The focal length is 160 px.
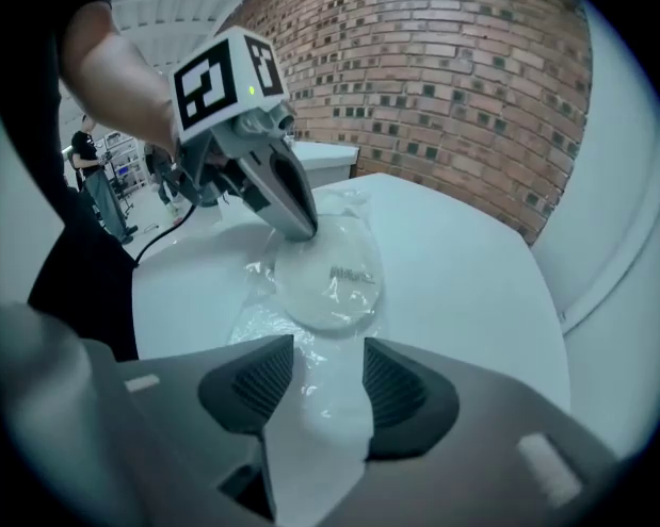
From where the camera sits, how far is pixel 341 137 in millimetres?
679

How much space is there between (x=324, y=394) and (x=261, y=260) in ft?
0.508

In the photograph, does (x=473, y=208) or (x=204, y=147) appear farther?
(x=473, y=208)

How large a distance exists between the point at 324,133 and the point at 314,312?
3.108ft

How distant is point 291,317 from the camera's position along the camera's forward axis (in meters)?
0.139

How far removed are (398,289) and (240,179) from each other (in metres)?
0.189

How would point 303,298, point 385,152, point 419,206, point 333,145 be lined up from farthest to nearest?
point 333,145, point 385,152, point 419,206, point 303,298

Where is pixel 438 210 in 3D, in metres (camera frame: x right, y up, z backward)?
(0.289, 0.140, -0.367)

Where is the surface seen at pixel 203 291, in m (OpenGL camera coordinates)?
(-0.137, -0.031, -0.147)

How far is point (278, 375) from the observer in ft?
0.288

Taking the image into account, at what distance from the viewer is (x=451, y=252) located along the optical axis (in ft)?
0.767

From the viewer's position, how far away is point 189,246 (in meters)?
0.196

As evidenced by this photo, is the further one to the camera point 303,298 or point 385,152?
point 385,152

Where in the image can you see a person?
(89,148)

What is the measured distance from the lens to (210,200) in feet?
0.458

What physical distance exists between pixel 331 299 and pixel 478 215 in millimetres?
569

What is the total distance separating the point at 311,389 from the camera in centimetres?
9.9

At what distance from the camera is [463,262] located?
217mm
